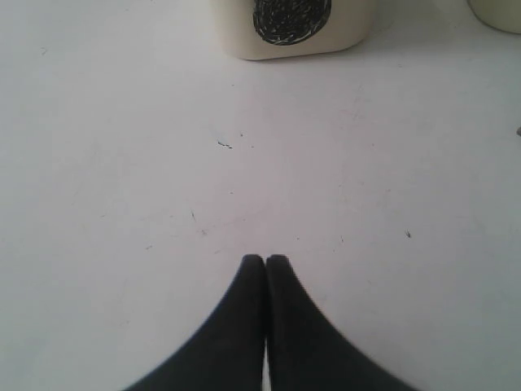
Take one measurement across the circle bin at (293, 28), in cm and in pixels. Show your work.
Real size ≈ 13.5 cm
Opposite edges: (217, 29), (369, 29)
Apparent size = 369 - 217 = 152 px
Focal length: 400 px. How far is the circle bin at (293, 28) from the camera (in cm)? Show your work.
Depth = focal length * real size / apparent size = 400 * 13.5 / 152 = 35.5 cm
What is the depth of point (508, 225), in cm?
24.3
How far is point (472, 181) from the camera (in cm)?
26.6
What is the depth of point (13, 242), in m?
0.26
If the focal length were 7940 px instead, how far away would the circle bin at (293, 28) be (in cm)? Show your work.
Depth = focal length * real size / apparent size = 7940 * 13.5 / 152 = 705.2 cm
